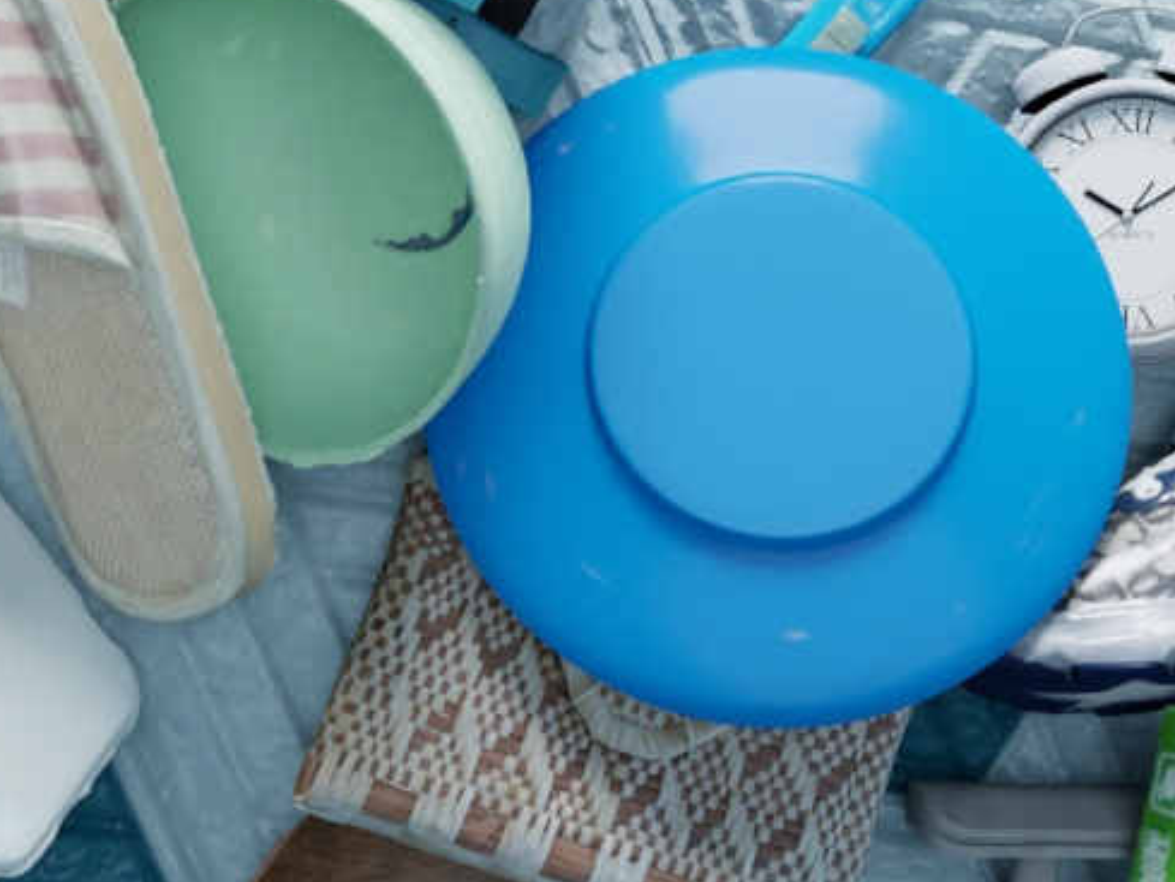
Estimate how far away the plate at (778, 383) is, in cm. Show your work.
Endpoints: (426, 428), (1130, 428)
Real size ≈ 21.9 cm
Size in pixels = 1130 - 426 = 704 px
Focal length ≈ 2200 px
Depth = focal length × real size / size in pixels = 2200 × 21.9 / 704 = 68.4 cm
